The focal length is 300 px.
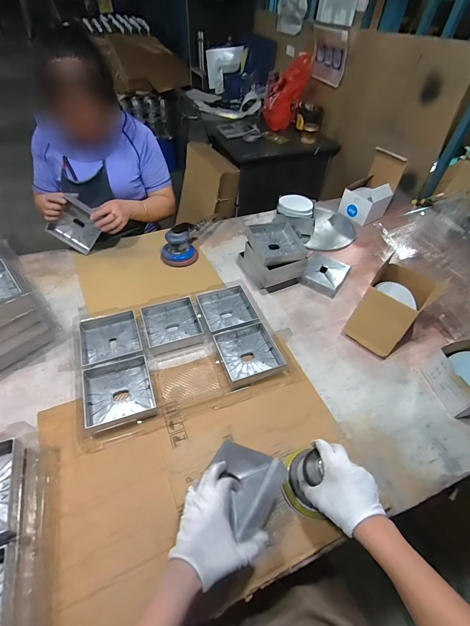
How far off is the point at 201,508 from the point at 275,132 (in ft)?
7.11

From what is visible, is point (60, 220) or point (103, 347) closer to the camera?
point (103, 347)

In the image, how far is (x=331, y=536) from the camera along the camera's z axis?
0.52 metres

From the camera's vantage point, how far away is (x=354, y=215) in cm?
125.6

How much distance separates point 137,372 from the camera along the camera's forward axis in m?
0.71

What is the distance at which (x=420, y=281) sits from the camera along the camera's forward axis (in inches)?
32.22

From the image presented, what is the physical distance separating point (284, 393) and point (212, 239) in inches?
26.35

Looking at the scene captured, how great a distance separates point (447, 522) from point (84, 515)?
1.19 m

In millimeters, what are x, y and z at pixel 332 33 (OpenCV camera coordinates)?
(600, -1719, 1872)

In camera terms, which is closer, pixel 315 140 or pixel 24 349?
pixel 24 349

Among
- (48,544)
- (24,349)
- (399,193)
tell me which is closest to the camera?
(48,544)

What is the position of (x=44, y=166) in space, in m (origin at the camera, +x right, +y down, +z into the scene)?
(-0.668, -0.512, 1.068)

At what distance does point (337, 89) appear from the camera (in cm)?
190.1

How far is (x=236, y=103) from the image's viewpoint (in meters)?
2.33

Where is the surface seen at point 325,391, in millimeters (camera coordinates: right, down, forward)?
(215, 186, 722)

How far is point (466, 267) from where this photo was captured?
92.9cm

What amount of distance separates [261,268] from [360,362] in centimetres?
36.2

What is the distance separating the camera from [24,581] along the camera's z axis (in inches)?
16.24

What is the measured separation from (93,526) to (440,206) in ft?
4.68

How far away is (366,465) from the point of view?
2.040 ft

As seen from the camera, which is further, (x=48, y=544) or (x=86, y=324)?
(x=86, y=324)

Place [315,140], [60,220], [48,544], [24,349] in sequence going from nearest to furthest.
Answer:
1. [48,544]
2. [24,349]
3. [60,220]
4. [315,140]

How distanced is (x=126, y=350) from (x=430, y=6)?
6.465ft
